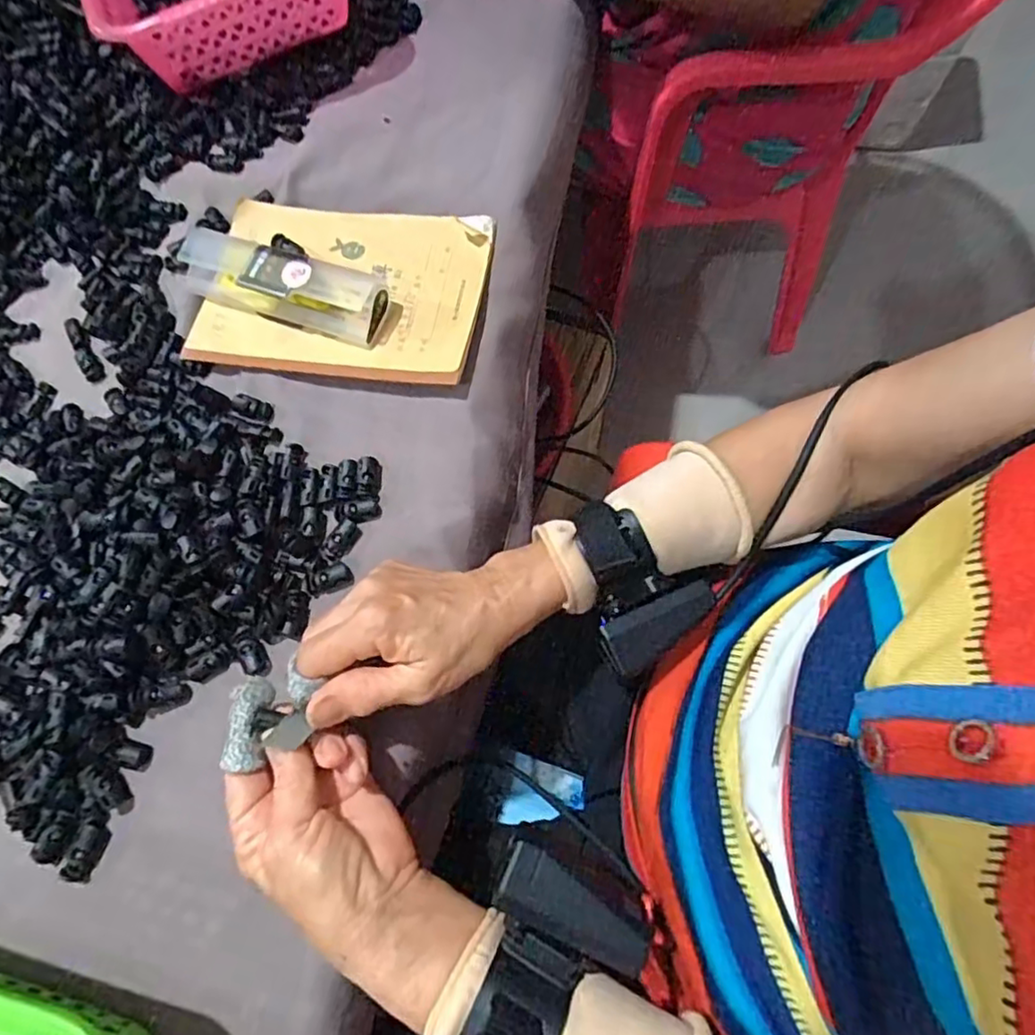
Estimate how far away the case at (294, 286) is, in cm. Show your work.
Edge pixels: (176, 251), (384, 318)
Real size ~ 15.6 cm
Size in pixels = sqrt((384 - 176)**2 + (318 - 251)**2) = 219 px
Focal length ~ 620 px
Depth = focal length * real size / size in pixels = 620 * 15.6 / 219 = 44.2 cm
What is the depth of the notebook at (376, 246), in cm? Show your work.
Edge pixels: (197, 285), (480, 311)
Real size ~ 20.7 cm
Size in pixels = sqrt((480 - 197)**2 + (311 - 285)**2) = 284 px
Depth = focal length * real size / size in pixels = 620 * 20.7 / 284 = 45.2 cm
